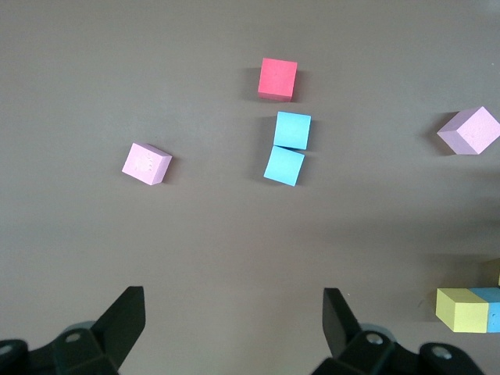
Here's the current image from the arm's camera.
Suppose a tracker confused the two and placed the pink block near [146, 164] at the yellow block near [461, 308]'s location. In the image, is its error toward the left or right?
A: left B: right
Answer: B
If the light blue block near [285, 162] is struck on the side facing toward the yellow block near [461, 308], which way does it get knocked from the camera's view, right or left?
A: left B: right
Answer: A
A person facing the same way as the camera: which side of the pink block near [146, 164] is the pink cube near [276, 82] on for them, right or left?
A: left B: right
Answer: B
